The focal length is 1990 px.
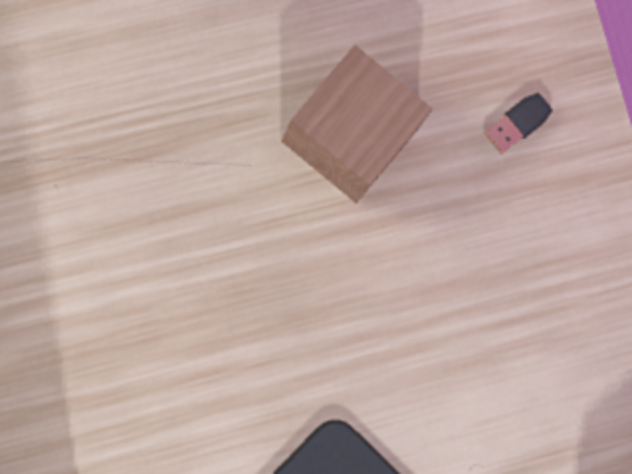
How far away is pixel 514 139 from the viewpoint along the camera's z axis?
85.5cm

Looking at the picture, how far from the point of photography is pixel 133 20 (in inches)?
33.51

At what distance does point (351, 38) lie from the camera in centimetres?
86.1

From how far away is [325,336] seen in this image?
838mm
